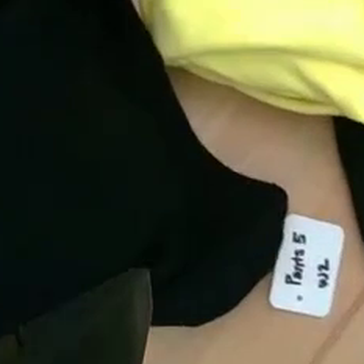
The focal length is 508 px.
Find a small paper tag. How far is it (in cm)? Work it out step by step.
Position in the image: (306, 268)
Edges: (297, 313), (317, 220)
Apparent span = √((317 - 297)² + (313 - 220)²) = 95 px
True span ≈ 5.2 cm
Distance from the camera = focal length × true span / apparent span = 508 × 5.2 / 95 = 27.8 cm
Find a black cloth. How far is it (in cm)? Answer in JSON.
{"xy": [50, 177], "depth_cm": 21.8}
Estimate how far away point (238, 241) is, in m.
0.256
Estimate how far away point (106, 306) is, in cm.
8.4
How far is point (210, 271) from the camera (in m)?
0.252
